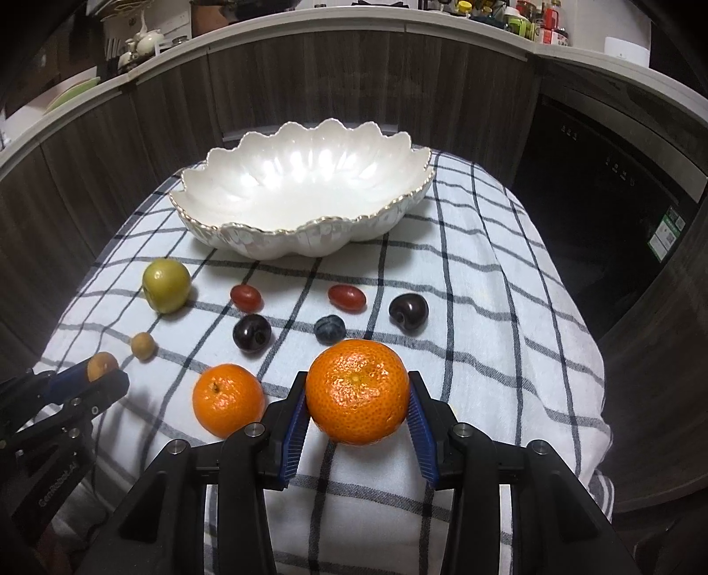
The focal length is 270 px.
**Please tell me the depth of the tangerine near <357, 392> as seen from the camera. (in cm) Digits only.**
9.2

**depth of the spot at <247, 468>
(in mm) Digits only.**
58

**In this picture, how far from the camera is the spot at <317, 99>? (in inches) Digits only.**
24.6

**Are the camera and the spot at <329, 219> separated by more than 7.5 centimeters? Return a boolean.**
true

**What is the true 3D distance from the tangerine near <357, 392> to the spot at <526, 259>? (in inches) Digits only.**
9.6

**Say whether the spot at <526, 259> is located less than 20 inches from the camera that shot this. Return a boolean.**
true

